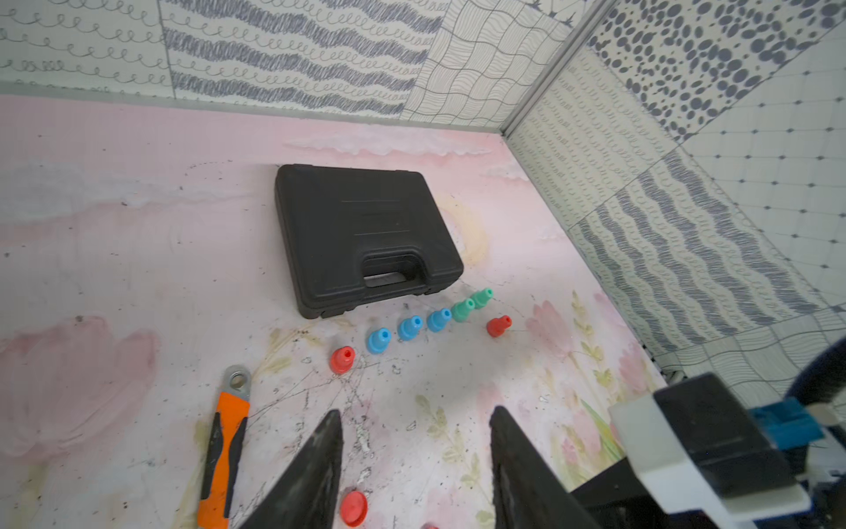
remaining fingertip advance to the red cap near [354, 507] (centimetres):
9.6
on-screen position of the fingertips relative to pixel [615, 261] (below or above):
below
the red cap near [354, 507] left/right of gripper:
left
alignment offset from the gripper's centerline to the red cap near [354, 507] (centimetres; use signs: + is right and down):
[-6.3, 25.2]
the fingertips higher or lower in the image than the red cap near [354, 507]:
higher
